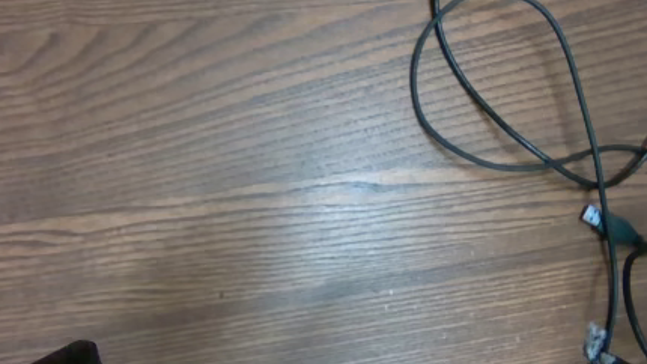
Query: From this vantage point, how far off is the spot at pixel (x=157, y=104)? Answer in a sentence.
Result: The spot at pixel (x=157, y=104) is at a depth of 33.3 cm.
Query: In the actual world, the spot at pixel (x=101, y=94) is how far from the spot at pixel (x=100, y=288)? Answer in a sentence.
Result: The estimated distance from the spot at pixel (x=100, y=288) to the spot at pixel (x=101, y=94) is 12.6 cm.
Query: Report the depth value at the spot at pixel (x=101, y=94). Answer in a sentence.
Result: The camera sees the spot at pixel (x=101, y=94) at a depth of 33.0 cm.
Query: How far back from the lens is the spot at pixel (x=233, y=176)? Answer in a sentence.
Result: Seen from the camera, the spot at pixel (x=233, y=176) lies at a depth of 33.1 cm.
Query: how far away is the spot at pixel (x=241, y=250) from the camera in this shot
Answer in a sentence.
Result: The spot at pixel (x=241, y=250) lies at roughly 32.5 cm from the camera.
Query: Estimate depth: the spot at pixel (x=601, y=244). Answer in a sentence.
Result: The spot at pixel (x=601, y=244) has a depth from the camera of 34.9 cm.
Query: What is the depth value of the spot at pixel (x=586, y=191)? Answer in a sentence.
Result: In camera coordinates, the spot at pixel (x=586, y=191) has a depth of 35.3 cm.
